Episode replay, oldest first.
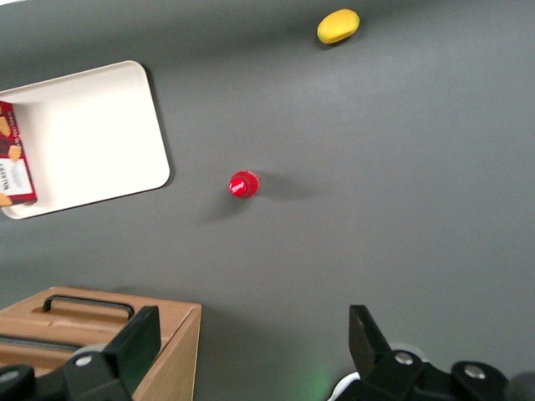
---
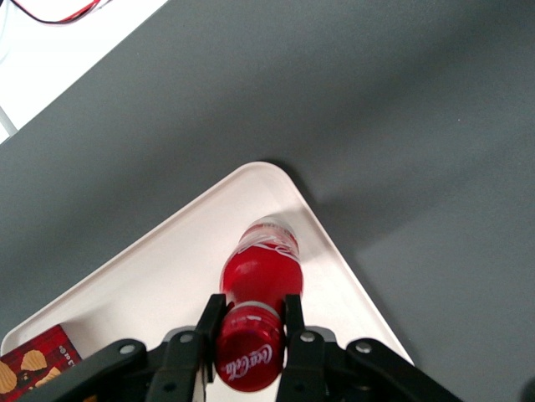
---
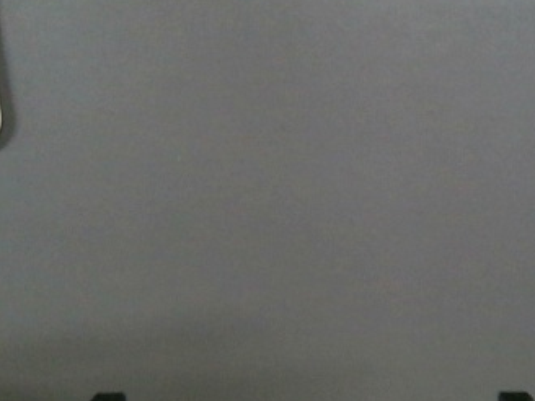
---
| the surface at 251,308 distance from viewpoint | 63.0 cm. |
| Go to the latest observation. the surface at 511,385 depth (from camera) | 62.2 cm. |
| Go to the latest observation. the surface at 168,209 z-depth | 62.0 cm. |
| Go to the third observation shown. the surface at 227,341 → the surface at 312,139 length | 21.8 cm. |
